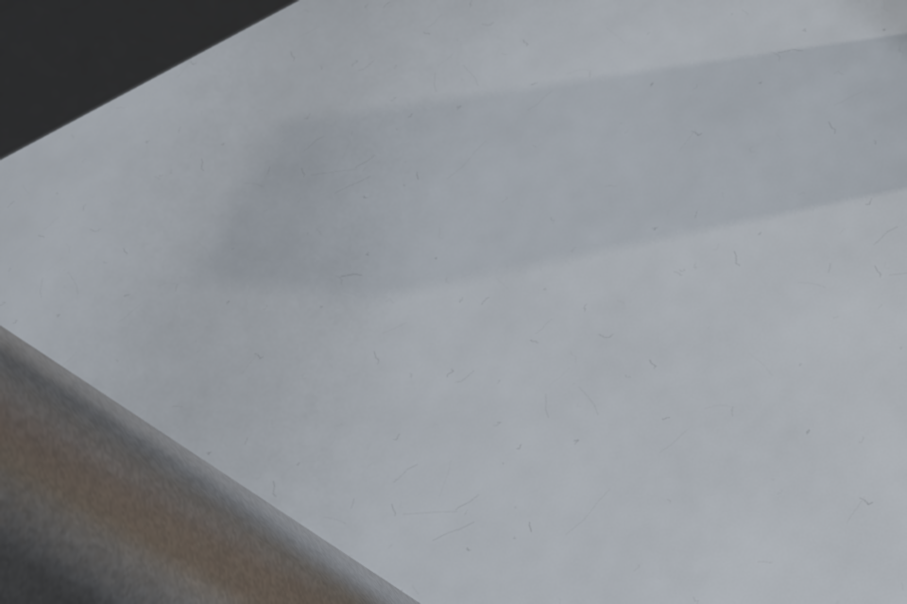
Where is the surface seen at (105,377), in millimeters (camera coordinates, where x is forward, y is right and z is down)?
(1150, -167, 37)

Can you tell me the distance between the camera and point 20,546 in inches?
10.60

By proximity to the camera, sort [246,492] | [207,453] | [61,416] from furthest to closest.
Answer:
[207,453] → [246,492] → [61,416]

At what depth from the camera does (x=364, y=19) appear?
1232 mm

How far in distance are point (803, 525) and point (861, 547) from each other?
0.027m

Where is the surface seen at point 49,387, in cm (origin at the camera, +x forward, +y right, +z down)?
(28.6, -4.8, 1.0)

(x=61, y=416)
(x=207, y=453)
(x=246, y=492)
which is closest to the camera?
(x=61, y=416)

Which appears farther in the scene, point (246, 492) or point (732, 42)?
point (732, 42)

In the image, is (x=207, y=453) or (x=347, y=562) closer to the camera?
(x=347, y=562)

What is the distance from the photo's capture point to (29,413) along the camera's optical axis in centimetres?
27.6

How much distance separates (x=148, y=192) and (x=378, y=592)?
888mm

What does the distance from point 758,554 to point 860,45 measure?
0.263 m

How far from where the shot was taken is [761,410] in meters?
0.965

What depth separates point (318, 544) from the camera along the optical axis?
342 millimetres

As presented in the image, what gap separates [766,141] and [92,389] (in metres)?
0.780

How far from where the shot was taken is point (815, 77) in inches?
41.94

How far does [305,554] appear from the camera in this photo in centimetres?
33.2

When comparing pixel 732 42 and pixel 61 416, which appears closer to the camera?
pixel 61 416

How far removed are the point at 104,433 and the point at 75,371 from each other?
0.882 metres

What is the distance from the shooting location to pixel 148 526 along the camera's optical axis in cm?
29.2

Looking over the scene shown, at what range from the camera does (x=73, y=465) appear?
0.281 meters

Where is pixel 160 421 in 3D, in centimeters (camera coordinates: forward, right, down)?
(111.4, -13.7, 5.6)

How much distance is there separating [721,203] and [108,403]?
76.0cm
